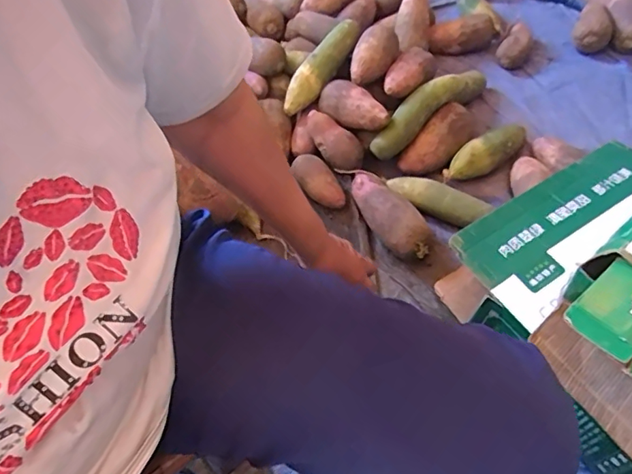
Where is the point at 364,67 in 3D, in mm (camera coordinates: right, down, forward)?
(85, -297, 894)

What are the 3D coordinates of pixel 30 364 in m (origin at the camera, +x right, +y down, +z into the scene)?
(-0.135, 0.060, 0.242)

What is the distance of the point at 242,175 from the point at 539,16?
37.45 inches

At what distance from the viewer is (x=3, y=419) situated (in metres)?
0.236

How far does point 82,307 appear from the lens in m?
0.256

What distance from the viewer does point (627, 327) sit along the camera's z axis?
18.42 inches

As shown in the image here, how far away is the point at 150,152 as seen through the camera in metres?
0.277

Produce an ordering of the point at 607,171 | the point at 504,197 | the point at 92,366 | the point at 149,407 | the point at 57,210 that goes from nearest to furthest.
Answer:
1. the point at 57,210
2. the point at 92,366
3. the point at 149,407
4. the point at 607,171
5. the point at 504,197

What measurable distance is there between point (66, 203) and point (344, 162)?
2.287 ft

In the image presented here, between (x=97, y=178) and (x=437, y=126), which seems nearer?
(x=97, y=178)

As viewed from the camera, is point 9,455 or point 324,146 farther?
point 324,146

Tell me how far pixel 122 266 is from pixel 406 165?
0.715 meters

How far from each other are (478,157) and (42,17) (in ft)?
2.538

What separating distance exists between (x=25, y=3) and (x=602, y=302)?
495mm

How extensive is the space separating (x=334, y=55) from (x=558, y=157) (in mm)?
420

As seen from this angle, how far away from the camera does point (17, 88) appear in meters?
0.208

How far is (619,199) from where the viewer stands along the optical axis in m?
0.702

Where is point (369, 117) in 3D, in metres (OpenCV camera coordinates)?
(0.089, -0.200, 0.856)

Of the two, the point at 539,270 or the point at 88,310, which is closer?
the point at 88,310

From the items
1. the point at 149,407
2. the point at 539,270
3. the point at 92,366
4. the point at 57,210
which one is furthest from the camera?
the point at 539,270

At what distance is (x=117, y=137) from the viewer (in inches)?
9.91

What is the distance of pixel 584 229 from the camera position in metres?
0.679

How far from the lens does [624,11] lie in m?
0.998
